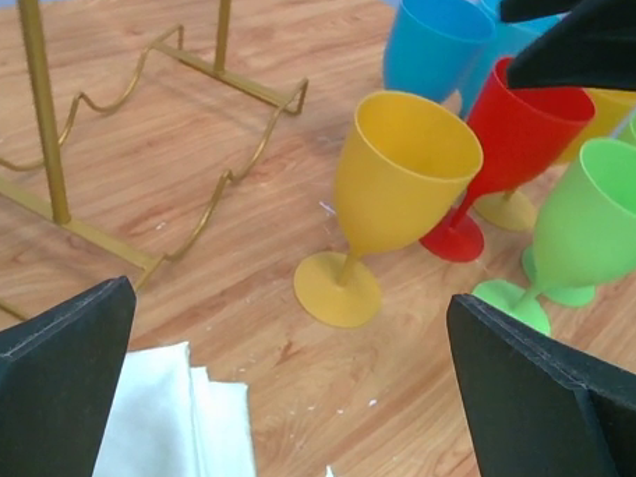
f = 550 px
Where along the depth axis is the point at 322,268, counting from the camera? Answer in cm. Approx. 46.1 centimeters
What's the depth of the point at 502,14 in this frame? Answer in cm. Approx. 28.1 centimeters
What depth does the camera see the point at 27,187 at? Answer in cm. Approx. 43.4 centimeters
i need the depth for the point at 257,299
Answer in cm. Approx. 42.5 centimeters
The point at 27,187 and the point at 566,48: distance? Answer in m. Approx. 0.400 meters
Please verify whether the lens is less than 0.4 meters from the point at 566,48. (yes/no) Yes
